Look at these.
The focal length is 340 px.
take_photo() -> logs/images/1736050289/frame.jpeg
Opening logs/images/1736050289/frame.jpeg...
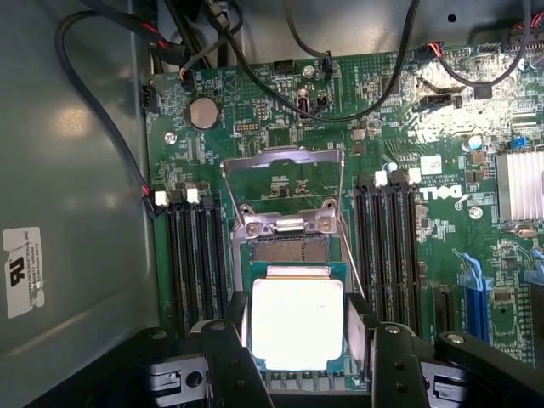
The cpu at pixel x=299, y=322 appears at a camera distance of 14cm.
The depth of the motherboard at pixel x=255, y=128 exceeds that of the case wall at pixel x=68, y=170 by 7cm.
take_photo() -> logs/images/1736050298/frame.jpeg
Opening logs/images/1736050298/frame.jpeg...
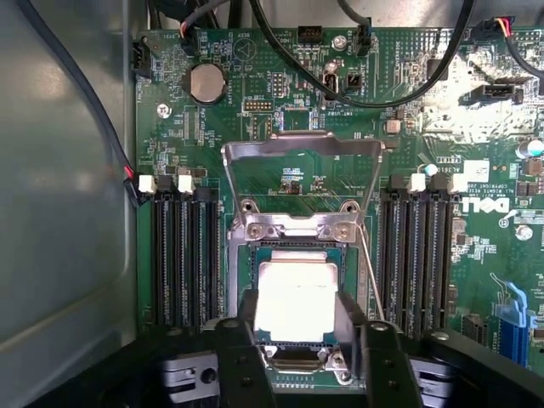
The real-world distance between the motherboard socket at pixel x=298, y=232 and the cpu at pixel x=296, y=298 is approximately 3cm.
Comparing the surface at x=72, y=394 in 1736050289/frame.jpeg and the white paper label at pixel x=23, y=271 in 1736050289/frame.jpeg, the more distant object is the white paper label at pixel x=23, y=271 in 1736050289/frame.jpeg.
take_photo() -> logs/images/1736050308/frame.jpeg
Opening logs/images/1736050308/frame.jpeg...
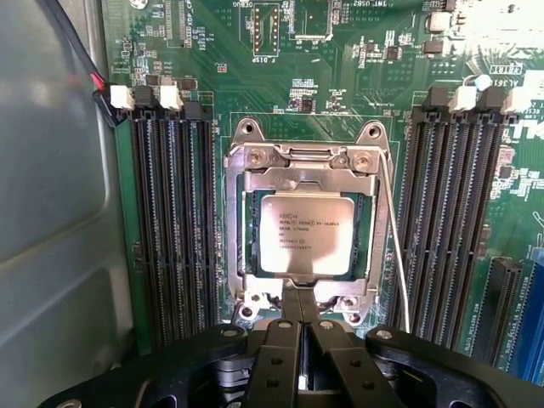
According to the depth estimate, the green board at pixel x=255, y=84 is 15cm from the camera.
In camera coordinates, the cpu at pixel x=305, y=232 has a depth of 15cm.
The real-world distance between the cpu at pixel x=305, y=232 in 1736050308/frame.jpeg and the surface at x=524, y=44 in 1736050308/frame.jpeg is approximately 12cm.
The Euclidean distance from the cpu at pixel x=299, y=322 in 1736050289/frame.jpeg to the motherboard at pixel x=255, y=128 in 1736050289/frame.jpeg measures 13cm.
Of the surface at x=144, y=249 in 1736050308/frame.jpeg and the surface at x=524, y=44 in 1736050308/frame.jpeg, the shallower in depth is the surface at x=524, y=44 in 1736050308/frame.jpeg.
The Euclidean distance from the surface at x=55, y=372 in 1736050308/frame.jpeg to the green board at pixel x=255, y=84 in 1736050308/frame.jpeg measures 14cm.
